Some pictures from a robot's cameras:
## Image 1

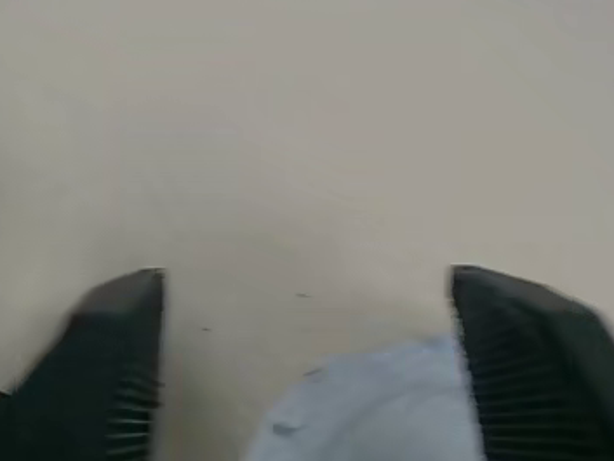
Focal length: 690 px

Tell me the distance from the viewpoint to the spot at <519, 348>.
Somewhere near 0.084m.

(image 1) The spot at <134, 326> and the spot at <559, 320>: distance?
roughly 0.048m

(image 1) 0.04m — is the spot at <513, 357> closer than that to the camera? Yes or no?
No.

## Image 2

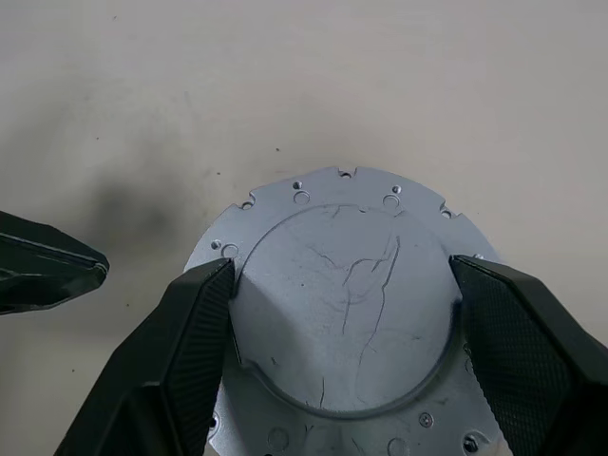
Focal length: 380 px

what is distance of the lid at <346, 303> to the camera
Around 0.092m.

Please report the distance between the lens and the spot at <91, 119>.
It's roughly 0.205m from the lens.

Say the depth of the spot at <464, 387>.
Depth: 0.085m.

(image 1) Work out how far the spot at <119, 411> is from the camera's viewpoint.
Approximately 0.068m.

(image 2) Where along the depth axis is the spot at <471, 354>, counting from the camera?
Roughly 0.087m.

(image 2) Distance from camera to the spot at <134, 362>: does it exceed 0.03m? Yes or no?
Yes.

